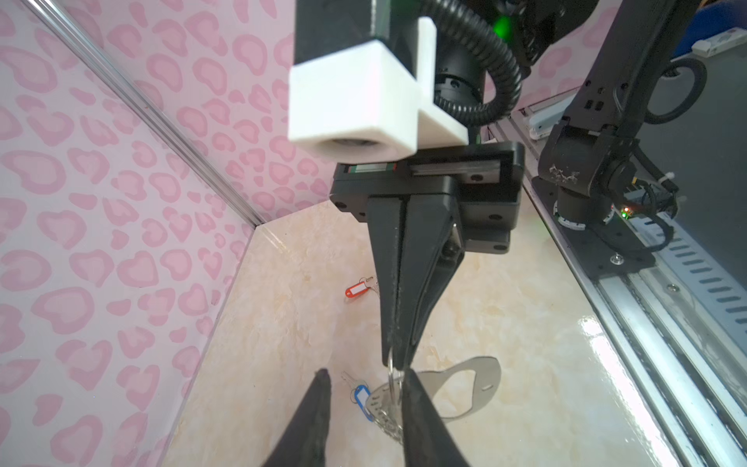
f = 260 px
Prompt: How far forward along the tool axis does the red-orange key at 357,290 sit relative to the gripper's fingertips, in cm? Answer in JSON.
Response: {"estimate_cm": 33.2}

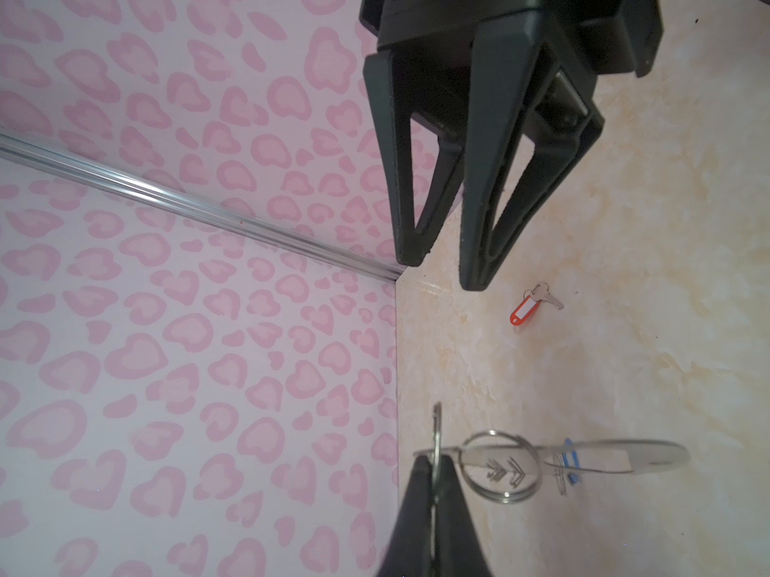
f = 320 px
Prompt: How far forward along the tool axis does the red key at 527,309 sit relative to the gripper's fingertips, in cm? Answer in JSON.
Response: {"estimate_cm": 30.9}

